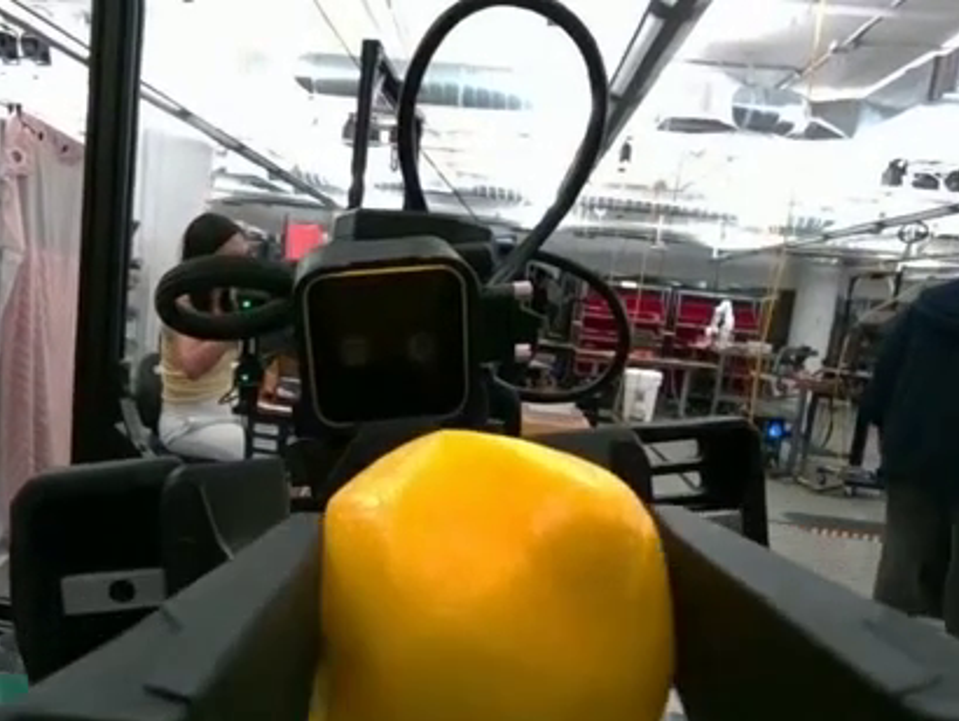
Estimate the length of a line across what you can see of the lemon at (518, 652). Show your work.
True size ~ 4.2 cm
Endpoints: (320, 629), (671, 670)
Apparent size = sqrt((671 - 320)**2 + (670 - 629)**2) = 353 px
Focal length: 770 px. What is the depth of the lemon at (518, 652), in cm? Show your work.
Distance = focal length * true size / apparent size = 770 * 4.2 / 353 = 9.2 cm
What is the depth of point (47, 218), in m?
2.973
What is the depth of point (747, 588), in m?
0.079
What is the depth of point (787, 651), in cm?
7.1
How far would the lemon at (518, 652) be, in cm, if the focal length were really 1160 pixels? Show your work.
Distance = focal length * true size / apparent size = 1160 * 4.2 / 353 = 13.8 cm
